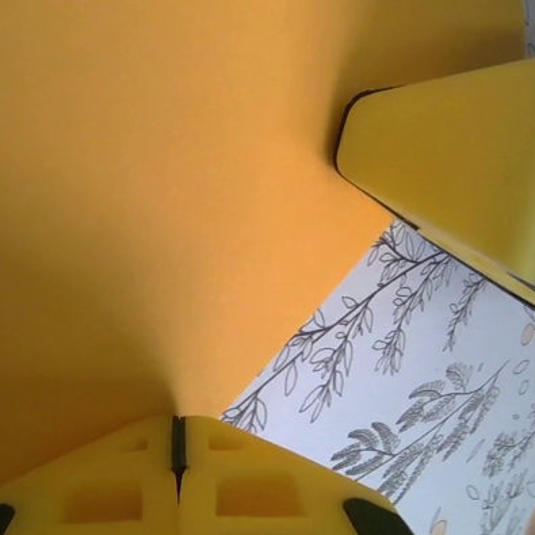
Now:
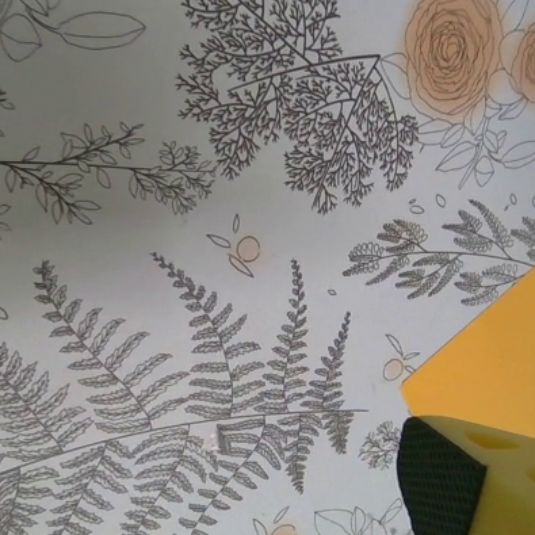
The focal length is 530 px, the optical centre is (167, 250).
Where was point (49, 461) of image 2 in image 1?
out of view
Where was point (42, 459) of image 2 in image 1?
out of view
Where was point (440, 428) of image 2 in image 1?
on the gripper
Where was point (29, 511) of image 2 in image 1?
out of view
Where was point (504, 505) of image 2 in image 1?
on the gripper
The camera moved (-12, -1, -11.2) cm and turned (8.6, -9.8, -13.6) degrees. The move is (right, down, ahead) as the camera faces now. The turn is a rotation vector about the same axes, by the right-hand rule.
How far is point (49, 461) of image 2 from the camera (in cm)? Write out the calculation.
Same point in image 1: out of view, so can't triangulate
Estimated depth ≈ 13.7 cm
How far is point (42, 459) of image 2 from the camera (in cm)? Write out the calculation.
Same point in image 1: out of view, so can't triangulate
Estimated depth ≈ 13.6 cm
